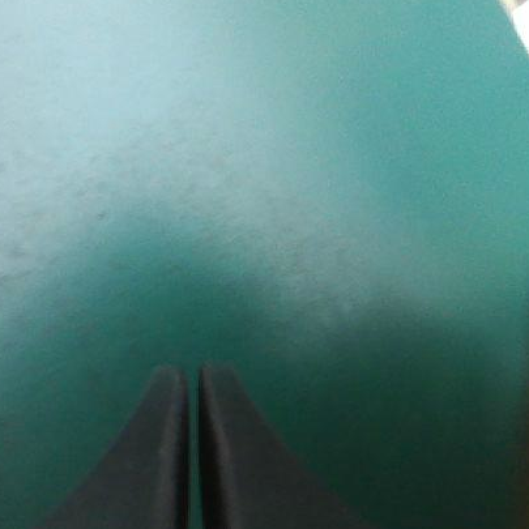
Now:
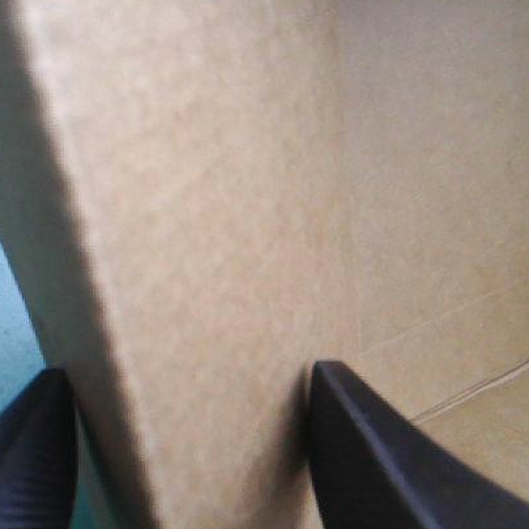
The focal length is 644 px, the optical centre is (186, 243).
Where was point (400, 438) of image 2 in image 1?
on the gripper
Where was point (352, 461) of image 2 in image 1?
on the gripper
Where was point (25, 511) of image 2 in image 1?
on the gripper
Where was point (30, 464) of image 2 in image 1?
on the gripper
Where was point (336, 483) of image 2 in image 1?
on the gripper
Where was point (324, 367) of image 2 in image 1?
on the gripper
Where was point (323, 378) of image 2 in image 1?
on the gripper
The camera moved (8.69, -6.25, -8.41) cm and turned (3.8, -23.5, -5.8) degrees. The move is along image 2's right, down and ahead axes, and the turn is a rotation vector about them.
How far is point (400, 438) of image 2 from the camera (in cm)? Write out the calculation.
Same point in image 1: it moves with the camera, so can't triangulate
Estimated depth ~ 8.8 cm
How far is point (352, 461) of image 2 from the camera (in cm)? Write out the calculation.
Same point in image 1: it moves with the camera, so can't triangulate
Estimated depth ~ 9.3 cm
